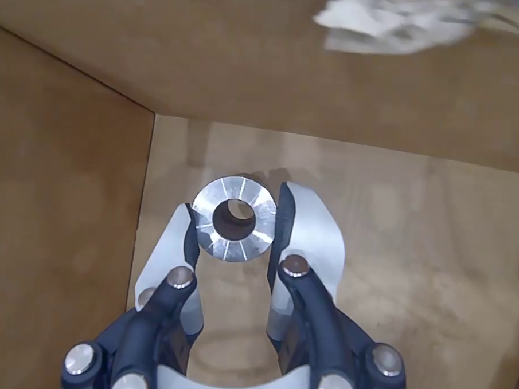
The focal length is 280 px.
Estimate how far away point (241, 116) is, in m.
0.177
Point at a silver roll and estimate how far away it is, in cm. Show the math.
Pixel: (222, 236)
Opposite edges: (228, 176), (243, 260)
Size in pixels = √((243 - 228)² + (260 - 176)²) = 85 px
Physical size ≈ 3.6 cm
Distance from the camera = focal length × physical size / size in pixels = 280 × 3.6 / 85 = 11.9 cm
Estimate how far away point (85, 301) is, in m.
0.173
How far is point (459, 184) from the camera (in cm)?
17.5
